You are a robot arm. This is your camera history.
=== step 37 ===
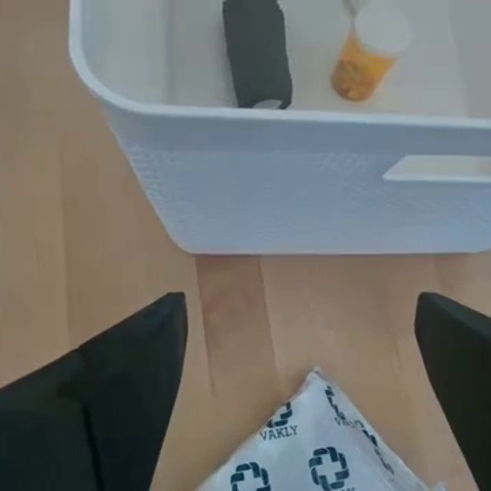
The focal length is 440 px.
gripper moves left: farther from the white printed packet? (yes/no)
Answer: yes
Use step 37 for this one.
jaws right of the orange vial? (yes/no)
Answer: no
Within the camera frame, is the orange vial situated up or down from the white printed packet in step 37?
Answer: up
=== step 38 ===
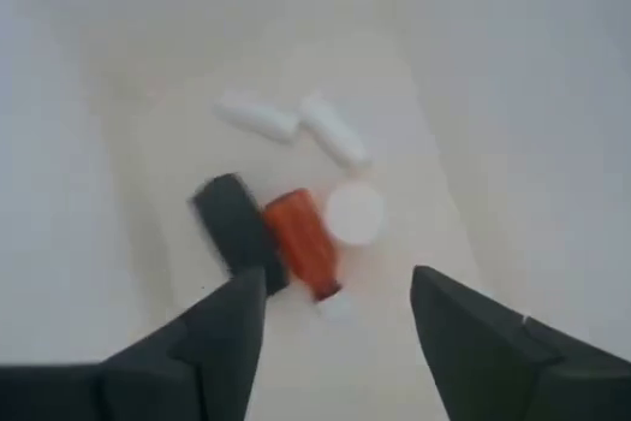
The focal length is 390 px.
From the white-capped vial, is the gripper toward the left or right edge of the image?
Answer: left
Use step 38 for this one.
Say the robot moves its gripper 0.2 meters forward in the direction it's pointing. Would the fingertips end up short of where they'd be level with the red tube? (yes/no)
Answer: no
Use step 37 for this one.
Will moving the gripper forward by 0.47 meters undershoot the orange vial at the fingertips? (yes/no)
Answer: no
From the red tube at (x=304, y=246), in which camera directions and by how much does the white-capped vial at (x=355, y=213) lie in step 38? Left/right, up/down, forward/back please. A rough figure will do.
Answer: right by 0.04 meters / up by 0.02 meters / back by 0.02 meters
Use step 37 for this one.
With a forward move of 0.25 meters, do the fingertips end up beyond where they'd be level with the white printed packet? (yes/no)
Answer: yes
